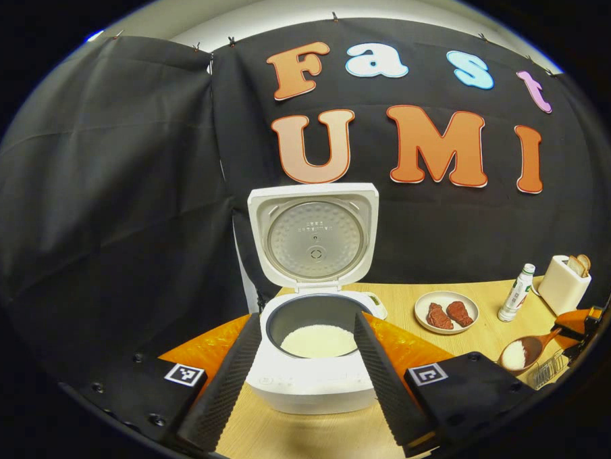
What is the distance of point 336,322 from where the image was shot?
475 millimetres

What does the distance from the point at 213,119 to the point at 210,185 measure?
1.308 feet

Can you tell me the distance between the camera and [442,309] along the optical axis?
477 millimetres

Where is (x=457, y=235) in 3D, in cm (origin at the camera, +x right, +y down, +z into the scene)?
(54.6, 2.4, 63.9)

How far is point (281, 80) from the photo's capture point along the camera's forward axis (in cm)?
72.7

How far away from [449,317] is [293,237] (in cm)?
48.5

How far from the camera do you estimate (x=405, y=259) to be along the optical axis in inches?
29.46

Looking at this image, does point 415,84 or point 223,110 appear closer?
point 415,84

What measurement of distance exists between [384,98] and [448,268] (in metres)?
0.748

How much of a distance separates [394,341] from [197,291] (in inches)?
35.37

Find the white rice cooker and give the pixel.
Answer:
(312, 381)

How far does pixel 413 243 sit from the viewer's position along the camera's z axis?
719mm

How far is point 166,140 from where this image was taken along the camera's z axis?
62.7 centimetres

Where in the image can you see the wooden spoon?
(518, 353)

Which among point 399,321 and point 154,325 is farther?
point 154,325

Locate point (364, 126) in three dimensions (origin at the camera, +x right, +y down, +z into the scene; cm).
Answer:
(20.9, -41.0, 66.2)

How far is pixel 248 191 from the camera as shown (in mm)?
972

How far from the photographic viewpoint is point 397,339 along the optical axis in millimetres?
100

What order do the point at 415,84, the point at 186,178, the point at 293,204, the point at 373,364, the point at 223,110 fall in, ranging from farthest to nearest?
the point at 223,110 > the point at 186,178 > the point at 415,84 > the point at 293,204 > the point at 373,364
